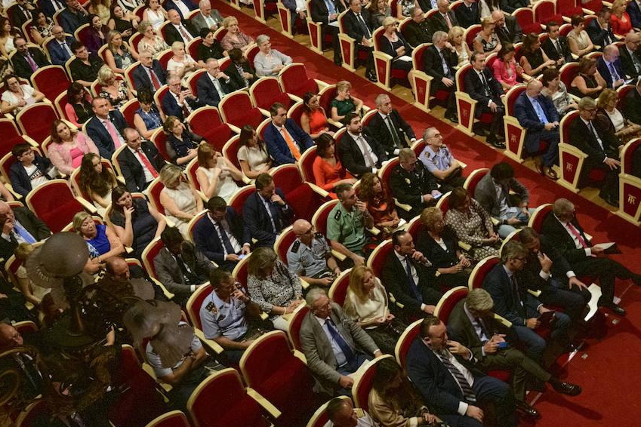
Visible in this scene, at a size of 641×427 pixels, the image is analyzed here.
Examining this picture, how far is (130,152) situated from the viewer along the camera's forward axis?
5586 millimetres

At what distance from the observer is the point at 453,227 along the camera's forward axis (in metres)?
4.85

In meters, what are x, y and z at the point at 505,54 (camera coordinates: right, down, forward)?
(1.89, -1.63, 6.67)

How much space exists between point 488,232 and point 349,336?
1.45 m

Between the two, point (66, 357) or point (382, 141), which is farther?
point (382, 141)

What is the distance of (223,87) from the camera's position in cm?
672

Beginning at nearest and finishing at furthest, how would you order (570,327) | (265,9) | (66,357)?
(66,357) → (570,327) → (265,9)

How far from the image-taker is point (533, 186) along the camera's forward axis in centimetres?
611

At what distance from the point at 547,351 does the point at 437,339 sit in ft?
3.46

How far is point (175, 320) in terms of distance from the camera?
1731 millimetres

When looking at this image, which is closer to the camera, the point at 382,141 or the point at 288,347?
the point at 288,347

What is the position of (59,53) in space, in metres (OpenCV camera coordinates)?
(-2.89, -1.78, 7.30)

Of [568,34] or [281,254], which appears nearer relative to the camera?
[281,254]

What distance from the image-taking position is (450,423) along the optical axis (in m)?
3.86

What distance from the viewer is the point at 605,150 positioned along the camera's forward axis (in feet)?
19.0

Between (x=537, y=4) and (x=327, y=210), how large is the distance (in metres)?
4.78

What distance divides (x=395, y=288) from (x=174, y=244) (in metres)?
1.52

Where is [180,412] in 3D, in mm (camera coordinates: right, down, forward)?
(-716, 1019, 3459)

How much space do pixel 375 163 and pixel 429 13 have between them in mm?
2830

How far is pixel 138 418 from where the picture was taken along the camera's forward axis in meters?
3.97

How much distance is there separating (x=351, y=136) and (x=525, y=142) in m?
1.82

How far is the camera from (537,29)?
804 cm

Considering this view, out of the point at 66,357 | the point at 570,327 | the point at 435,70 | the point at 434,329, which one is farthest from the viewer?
the point at 435,70
